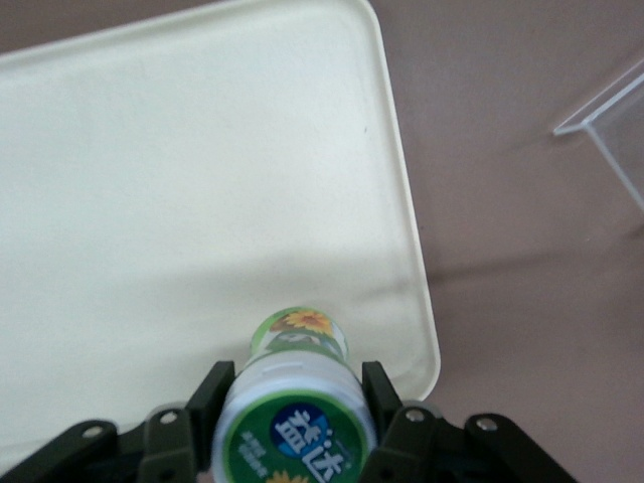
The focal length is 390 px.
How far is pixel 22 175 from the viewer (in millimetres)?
248

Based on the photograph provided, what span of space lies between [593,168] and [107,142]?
0.308 metres

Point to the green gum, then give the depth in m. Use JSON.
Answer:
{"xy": [295, 404], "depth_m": 0.117}

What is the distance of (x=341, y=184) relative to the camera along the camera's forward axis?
0.799ft

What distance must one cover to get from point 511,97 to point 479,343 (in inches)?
6.26

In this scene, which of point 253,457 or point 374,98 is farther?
point 374,98

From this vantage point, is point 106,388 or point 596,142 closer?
point 596,142

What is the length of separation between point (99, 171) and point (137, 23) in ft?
0.312

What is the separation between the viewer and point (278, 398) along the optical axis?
0.382 feet

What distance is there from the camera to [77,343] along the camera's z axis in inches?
10.21

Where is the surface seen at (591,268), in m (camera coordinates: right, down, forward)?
(0.171, 0.017, 0.248)

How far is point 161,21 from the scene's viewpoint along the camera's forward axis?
0.237 meters

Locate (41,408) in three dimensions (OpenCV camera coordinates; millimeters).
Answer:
(-197, 115, 266)

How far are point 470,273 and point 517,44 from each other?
14.4 centimetres

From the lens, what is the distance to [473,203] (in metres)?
0.247

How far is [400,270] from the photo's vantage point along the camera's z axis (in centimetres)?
24.8

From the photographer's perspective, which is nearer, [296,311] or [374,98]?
[296,311]

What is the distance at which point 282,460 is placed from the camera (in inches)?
4.69
